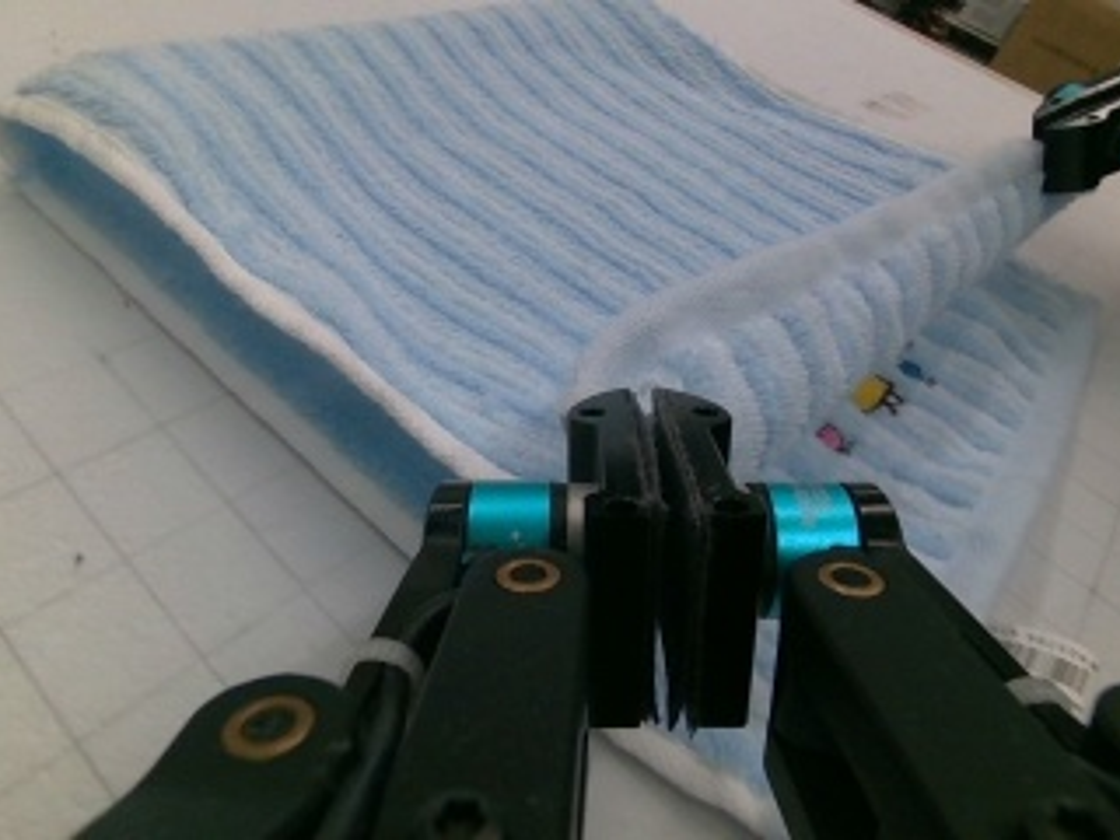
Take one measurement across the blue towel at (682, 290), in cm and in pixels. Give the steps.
Real size ≈ 32.7 cm
Endpoints: (53, 217), (1089, 338)
Apparent size = √((1089 − 53)² + (338 − 217)²) = 1043 px
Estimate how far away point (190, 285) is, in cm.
17.4
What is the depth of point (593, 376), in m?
0.138
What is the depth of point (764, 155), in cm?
28.8
